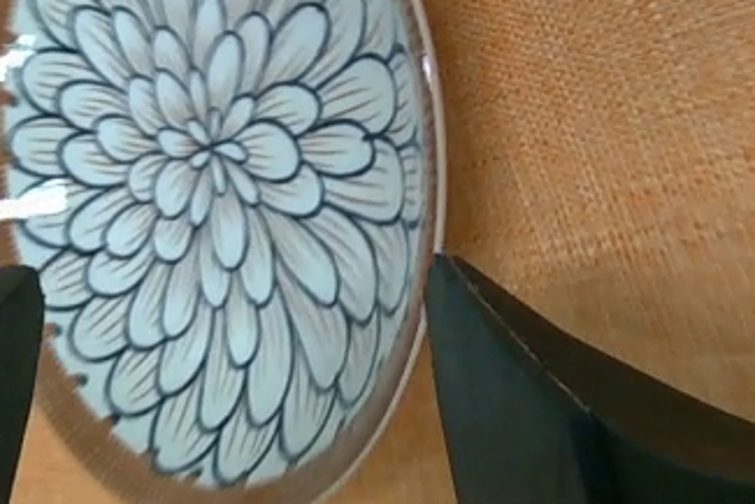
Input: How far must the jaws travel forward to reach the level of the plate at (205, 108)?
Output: about 104 millimeters
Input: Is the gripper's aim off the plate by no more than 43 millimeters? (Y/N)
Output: N
